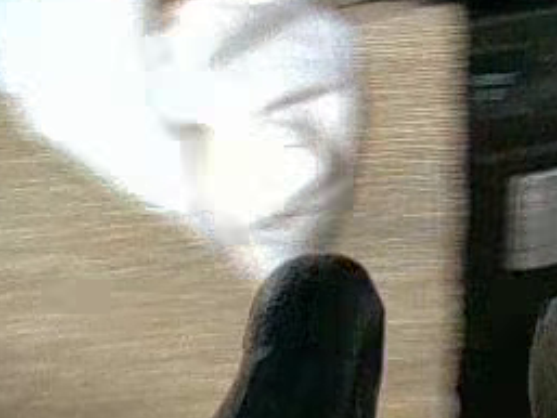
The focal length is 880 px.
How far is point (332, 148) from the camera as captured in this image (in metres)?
0.30

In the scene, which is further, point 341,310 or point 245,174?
point 245,174

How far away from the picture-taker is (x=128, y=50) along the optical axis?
283 mm

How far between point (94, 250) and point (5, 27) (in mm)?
86

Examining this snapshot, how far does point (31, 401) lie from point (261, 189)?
0.490 feet

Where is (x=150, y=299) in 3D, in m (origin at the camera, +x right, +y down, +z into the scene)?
(-0.049, 0.035, 0.345)

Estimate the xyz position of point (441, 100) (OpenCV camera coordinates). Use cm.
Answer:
(5.6, -3.8, 30.1)

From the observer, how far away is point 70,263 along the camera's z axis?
13.19 inches

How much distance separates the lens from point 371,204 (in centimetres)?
31.9

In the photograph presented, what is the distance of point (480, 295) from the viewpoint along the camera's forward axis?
0.36m

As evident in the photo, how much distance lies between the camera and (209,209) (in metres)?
0.31

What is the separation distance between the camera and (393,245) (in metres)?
0.33

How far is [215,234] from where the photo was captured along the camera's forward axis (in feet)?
1.05

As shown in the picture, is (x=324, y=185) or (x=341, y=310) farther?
(x=324, y=185)

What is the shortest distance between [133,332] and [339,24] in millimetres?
149

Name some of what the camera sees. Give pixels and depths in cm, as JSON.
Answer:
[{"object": "white garment", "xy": [217, 50], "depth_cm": 28.5}]
